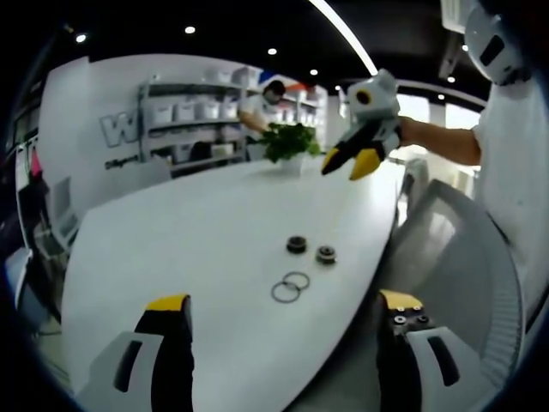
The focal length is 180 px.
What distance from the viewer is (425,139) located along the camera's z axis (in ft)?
0.77

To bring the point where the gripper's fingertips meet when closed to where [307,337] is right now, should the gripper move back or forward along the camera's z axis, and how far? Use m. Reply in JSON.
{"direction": "forward", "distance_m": 0.076}

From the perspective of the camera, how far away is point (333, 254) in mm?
326

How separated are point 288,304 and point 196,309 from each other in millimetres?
141

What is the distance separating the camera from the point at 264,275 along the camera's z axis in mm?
305

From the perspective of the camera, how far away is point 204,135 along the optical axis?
103.12 inches

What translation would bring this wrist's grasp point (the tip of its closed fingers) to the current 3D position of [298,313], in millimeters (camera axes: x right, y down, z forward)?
(22, 86, 113)

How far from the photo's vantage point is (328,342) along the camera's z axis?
0.594 feet

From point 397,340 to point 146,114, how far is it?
2.32 meters

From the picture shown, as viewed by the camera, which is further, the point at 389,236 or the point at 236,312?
the point at 389,236

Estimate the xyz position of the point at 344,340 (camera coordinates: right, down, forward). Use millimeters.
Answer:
(85, 172, 188)

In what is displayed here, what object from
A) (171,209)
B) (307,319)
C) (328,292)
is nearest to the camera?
(307,319)

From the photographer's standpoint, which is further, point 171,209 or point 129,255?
point 171,209

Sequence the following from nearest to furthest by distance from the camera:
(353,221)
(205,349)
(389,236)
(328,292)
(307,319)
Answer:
(205,349)
(307,319)
(328,292)
(389,236)
(353,221)

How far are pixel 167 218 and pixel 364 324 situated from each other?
1.941ft

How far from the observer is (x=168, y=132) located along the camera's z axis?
6.968ft

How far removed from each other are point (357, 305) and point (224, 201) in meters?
0.55

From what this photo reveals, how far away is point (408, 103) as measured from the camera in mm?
3566

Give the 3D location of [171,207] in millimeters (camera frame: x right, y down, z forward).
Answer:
(-405, -14, 596)

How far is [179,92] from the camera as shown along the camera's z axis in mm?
1884

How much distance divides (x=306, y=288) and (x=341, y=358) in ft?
0.42

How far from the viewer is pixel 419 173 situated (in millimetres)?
822

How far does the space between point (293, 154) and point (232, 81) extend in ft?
7.48

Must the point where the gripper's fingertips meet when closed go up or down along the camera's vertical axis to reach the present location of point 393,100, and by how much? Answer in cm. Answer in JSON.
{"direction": "up", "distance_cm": 22.2}

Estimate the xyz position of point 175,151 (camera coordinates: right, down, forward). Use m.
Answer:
(-1.370, -0.776, 2.010)

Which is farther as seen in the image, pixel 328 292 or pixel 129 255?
pixel 129 255

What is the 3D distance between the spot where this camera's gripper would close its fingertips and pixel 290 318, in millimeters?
139
